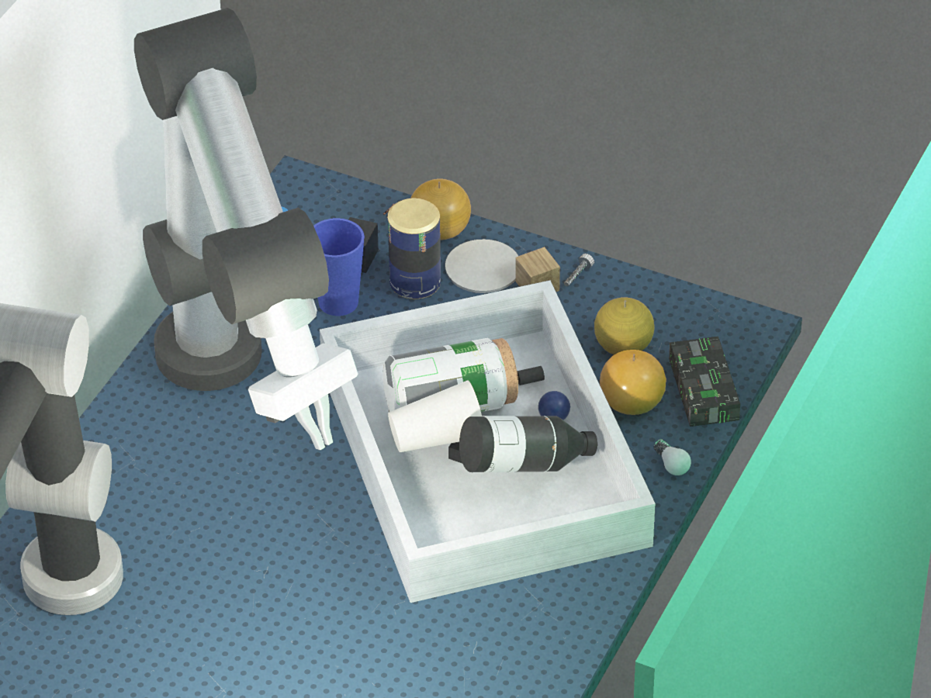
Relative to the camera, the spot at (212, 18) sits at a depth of 3.67 meters.
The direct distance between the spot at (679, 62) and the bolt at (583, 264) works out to 1.73 meters.
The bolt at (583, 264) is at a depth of 4.16 meters.
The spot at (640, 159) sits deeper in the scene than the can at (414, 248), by 1.56 meters.
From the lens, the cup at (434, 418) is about 3.85 meters away.
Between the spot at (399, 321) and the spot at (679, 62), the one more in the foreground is the spot at (399, 321).
